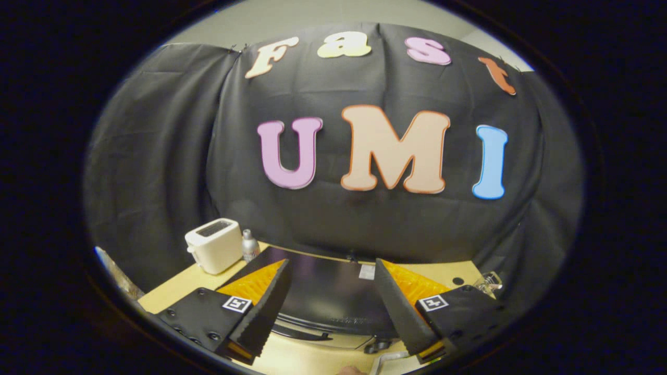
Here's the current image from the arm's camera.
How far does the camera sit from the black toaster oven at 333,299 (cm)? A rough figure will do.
24 centimetres
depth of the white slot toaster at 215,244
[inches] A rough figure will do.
17 inches
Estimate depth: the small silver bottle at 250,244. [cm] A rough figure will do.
46 centimetres
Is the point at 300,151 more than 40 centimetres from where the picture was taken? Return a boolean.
true
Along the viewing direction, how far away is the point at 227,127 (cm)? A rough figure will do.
64 centimetres
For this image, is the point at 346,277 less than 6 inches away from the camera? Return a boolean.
false
